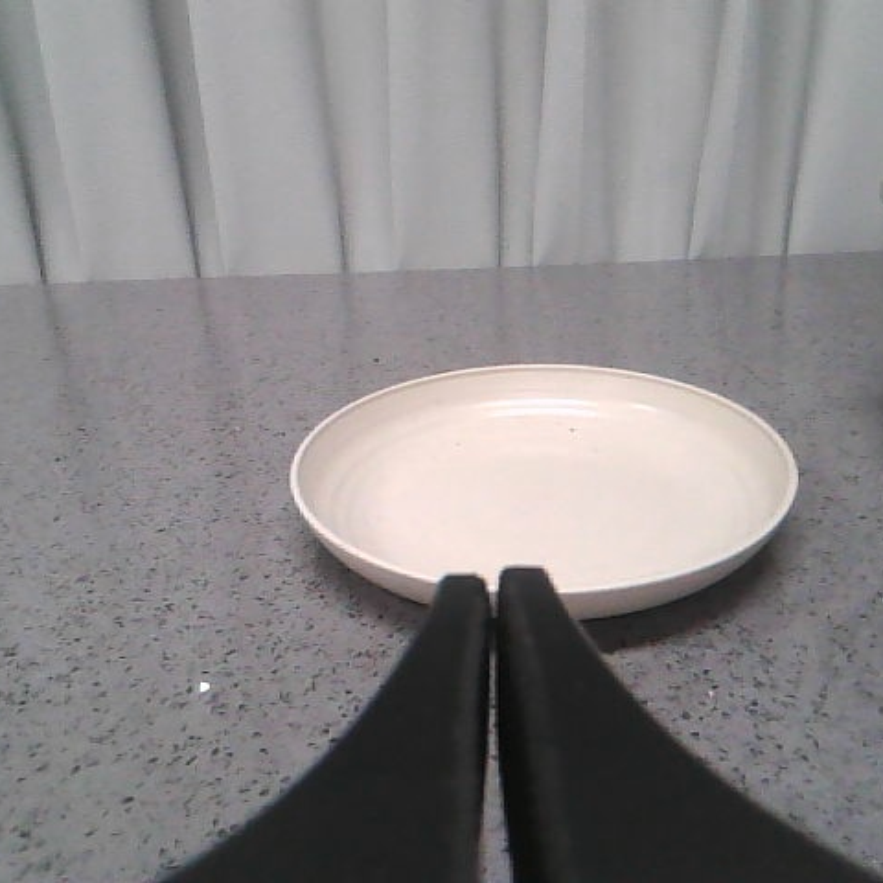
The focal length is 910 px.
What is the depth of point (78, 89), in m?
0.683
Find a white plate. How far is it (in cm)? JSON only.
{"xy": [639, 486], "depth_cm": 38.0}
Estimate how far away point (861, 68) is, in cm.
70.8
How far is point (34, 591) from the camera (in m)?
0.335
